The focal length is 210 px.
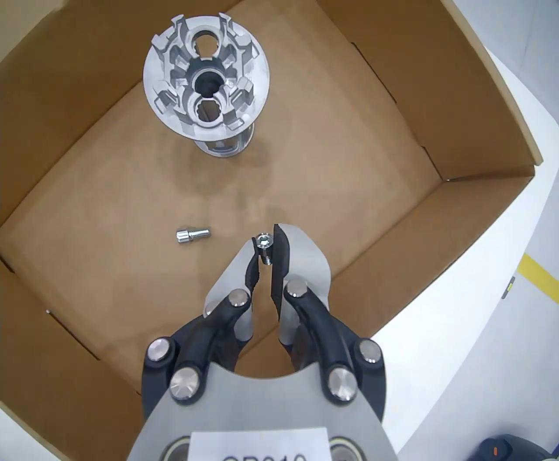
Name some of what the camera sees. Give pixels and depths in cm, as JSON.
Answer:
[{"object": "cardboard box", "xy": [437, 108], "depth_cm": 12.6}, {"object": "small bolt", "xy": [264, 241], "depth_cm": 12.0}]

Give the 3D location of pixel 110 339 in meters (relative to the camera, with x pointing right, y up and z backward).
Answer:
(-0.122, -0.086, -0.155)

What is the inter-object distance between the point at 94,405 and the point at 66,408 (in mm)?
18

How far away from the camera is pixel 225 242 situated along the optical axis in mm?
154

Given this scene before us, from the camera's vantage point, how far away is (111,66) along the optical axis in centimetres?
11.5

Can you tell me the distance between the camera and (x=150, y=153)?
5.70 inches

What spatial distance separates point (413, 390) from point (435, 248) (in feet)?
0.459

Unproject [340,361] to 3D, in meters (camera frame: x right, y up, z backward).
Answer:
(0.020, -0.040, -0.061)

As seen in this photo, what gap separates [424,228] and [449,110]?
7.5 centimetres

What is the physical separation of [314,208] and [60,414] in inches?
7.91

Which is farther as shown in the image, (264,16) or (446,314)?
(446,314)

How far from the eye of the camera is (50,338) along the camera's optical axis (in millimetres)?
135

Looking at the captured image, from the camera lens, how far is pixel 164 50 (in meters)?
0.087

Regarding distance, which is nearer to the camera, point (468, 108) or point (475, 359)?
point (468, 108)

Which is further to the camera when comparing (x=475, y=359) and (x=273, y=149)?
(x=475, y=359)

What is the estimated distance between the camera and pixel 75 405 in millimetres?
118

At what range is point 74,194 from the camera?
0.144 m

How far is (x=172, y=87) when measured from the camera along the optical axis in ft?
0.289
